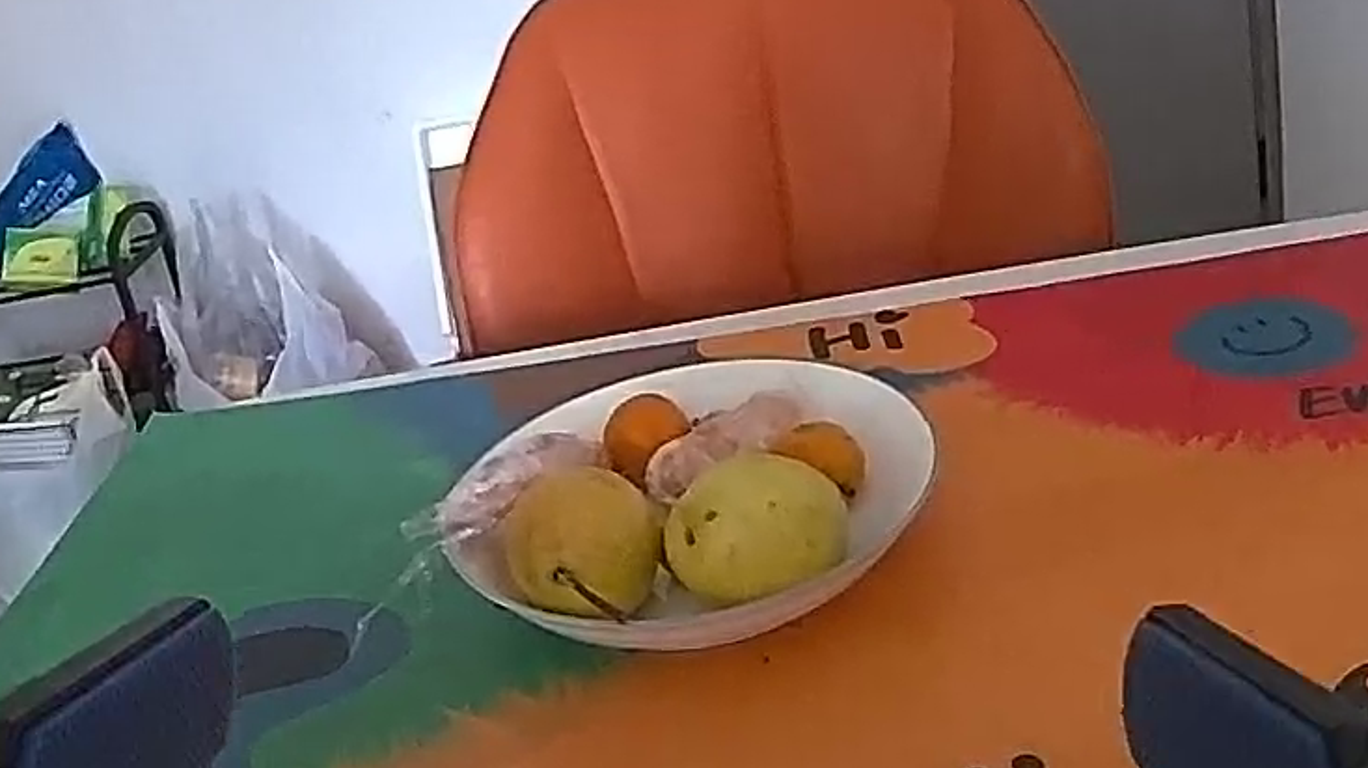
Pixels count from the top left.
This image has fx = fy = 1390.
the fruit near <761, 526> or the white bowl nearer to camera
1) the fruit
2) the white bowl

1

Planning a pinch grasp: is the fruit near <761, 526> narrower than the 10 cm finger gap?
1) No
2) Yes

2

